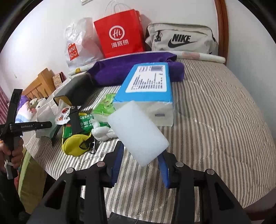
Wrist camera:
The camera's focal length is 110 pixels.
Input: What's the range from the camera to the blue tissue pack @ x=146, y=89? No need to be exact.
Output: 6 inches, roughly.
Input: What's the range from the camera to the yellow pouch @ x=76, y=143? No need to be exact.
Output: 6 inches, roughly.
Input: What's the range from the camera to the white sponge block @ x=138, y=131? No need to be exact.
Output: 4 inches, roughly.
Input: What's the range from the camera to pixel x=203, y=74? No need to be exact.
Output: 11 inches, roughly.
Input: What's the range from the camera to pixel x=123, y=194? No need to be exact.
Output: 5 inches, roughly.
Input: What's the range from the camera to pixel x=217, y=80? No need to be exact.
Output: 10 inches, roughly.
